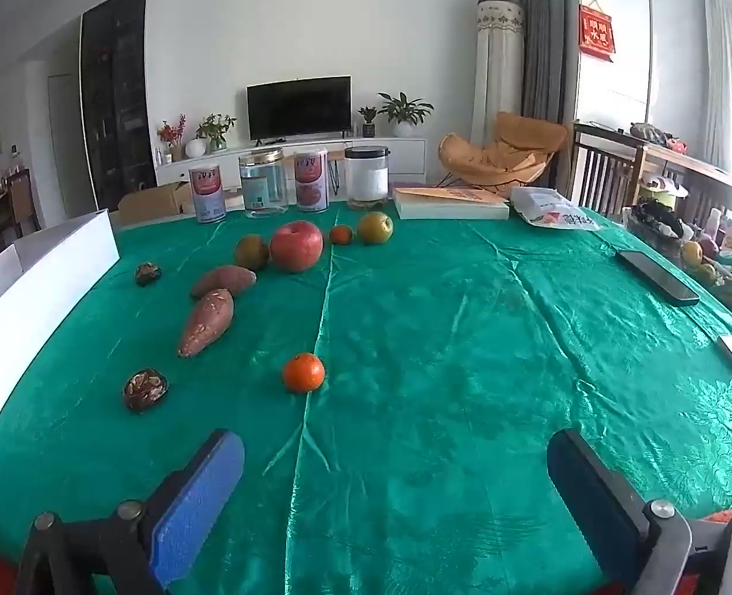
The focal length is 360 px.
Depth estimate for the spot at [639, 166], please.
4.8 ft, roughly.

Now find how far the spot at [303, 230] is from the spot at [411, 149].
That's roughly 8.6 ft.

Tell me which of the spot at [421, 301] and the spot at [457, 45] is more distant from the lens.
That would be the spot at [457, 45].

